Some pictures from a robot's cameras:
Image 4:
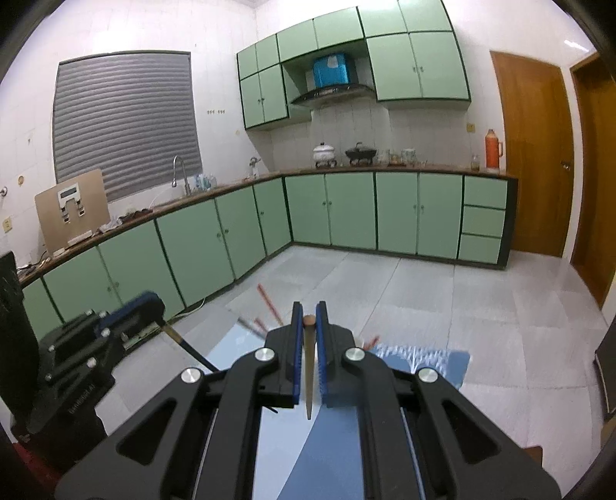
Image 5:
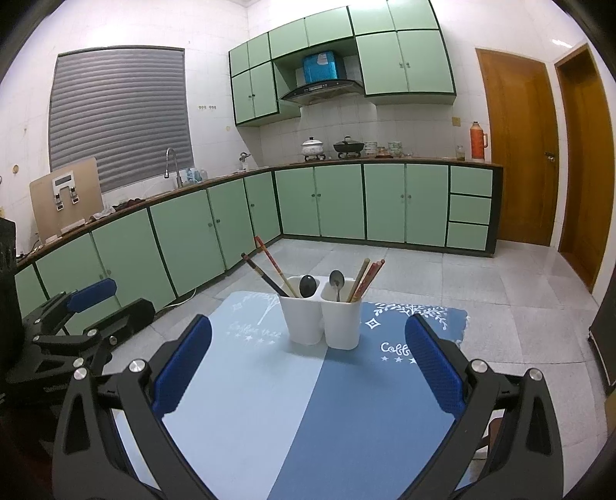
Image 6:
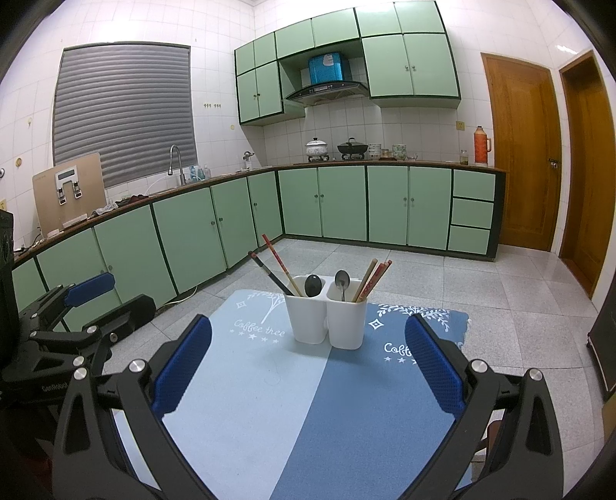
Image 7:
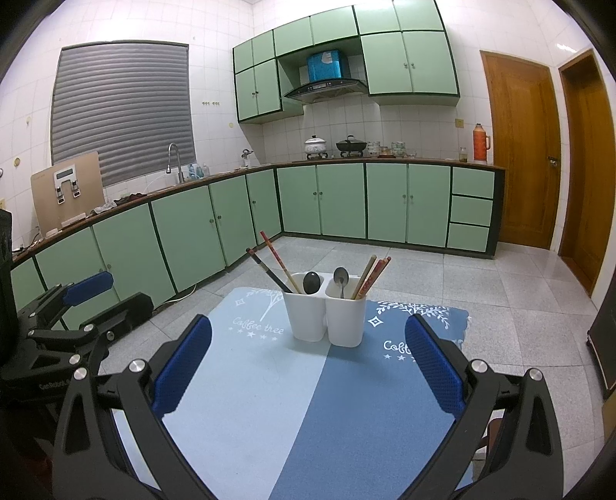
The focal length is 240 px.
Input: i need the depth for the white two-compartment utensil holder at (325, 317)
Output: about 0.42 m
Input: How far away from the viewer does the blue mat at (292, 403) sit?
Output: about 0.32 m
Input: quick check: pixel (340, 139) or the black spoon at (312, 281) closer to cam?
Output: the black spoon at (312, 281)
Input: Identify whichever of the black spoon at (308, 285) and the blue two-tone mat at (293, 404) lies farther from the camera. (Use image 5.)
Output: the black spoon
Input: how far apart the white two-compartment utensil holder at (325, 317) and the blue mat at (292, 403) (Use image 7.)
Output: about 0.17 m
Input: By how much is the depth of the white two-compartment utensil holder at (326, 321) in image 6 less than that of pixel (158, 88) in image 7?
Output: 1.00 m
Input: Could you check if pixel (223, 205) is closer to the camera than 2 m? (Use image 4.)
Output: yes
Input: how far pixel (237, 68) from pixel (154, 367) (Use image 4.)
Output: about 3.05 m
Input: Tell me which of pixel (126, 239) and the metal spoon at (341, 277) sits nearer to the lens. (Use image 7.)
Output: the metal spoon at (341, 277)
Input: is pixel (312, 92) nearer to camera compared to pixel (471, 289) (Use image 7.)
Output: no
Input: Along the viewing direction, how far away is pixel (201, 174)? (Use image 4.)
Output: about 2.06 m
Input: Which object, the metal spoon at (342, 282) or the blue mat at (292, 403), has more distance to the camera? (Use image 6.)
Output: the metal spoon
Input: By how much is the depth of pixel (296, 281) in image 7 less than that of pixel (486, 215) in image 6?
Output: 1.01 m
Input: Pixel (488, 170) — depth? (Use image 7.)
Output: about 1.33 m
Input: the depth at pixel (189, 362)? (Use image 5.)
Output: about 0.09 m
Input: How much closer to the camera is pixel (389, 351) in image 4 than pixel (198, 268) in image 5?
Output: 1.15 m
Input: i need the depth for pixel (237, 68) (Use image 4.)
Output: about 2.08 m
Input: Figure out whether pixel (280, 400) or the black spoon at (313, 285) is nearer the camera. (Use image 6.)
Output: pixel (280, 400)
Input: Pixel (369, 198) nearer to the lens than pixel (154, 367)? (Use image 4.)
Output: no
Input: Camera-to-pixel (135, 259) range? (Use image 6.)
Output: about 1.20 m
